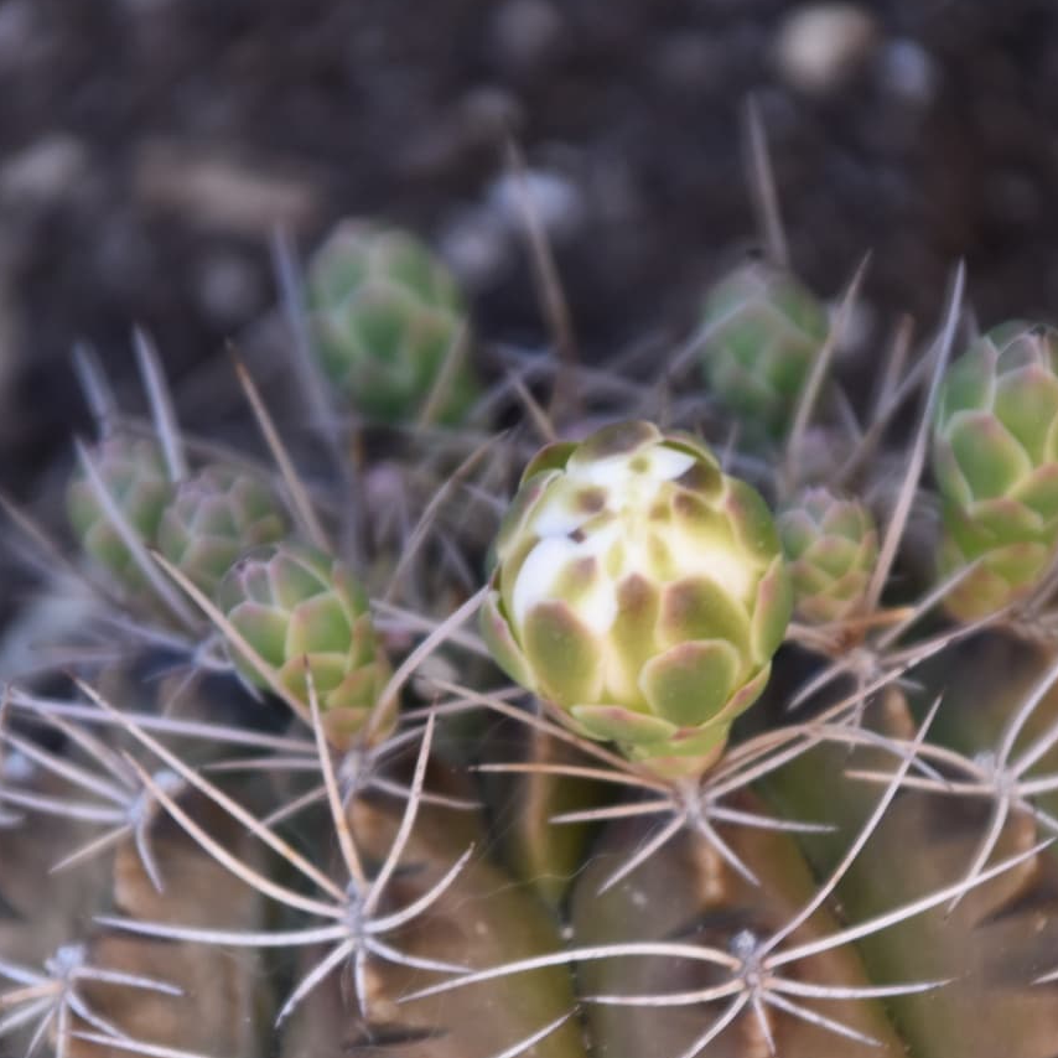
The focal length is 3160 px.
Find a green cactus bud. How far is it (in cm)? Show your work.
Pixel: (637, 592)
Edge pixels: (595, 435), (694, 772)
Size in pixels = √((694 - 595)² + (772 - 435)²) = 351 px
Physical size ≈ 1.5 cm
Depth = focal length × physical size / size in pixels = 3160 × 1.5 / 351 = 13.5 cm
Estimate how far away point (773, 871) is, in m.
0.154
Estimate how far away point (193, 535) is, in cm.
16.0
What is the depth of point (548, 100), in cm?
21.7
